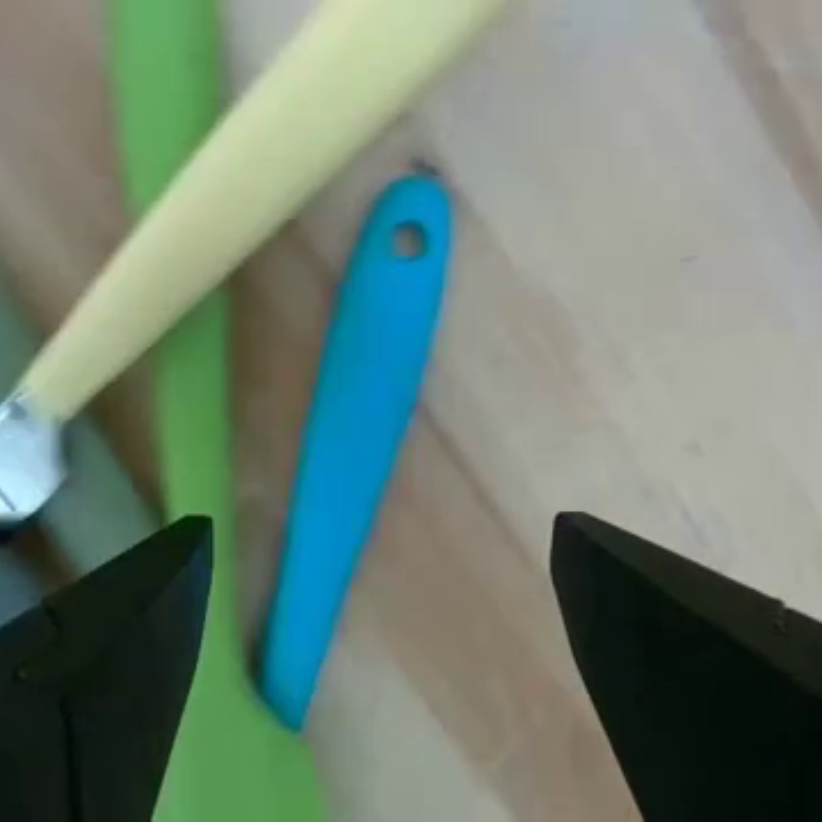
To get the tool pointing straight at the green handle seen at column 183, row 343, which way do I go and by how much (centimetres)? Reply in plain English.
Approximately 3.3 cm left and 2.3 cm up.
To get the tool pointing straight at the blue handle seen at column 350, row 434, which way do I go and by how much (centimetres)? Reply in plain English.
Approximately 0.4 cm left and 0.5 cm up.
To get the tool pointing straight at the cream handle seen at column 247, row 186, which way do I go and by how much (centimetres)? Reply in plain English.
Approximately 2.0 cm left and 4.9 cm up.
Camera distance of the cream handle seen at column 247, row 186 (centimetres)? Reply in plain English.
About 10.0 cm from the camera.
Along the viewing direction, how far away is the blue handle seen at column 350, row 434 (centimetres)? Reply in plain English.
That's 13.3 cm.
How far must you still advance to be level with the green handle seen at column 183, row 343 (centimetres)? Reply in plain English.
2.5 cm from the fingertips.
